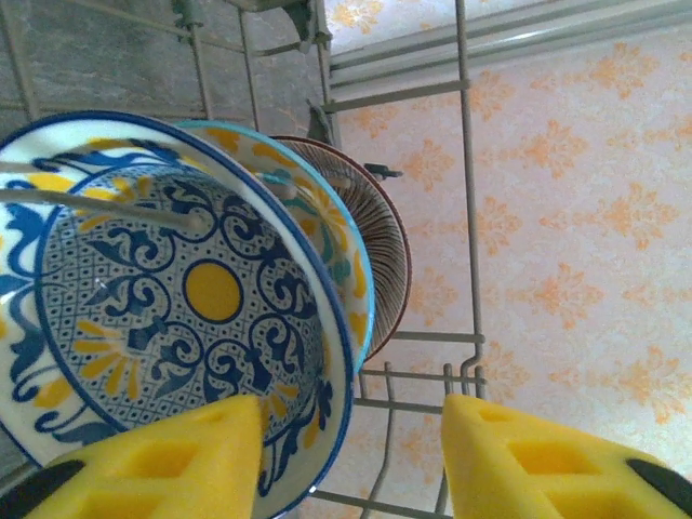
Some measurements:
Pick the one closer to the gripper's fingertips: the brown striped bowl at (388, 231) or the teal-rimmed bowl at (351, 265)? The teal-rimmed bowl
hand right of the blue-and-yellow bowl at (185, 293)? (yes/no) Yes
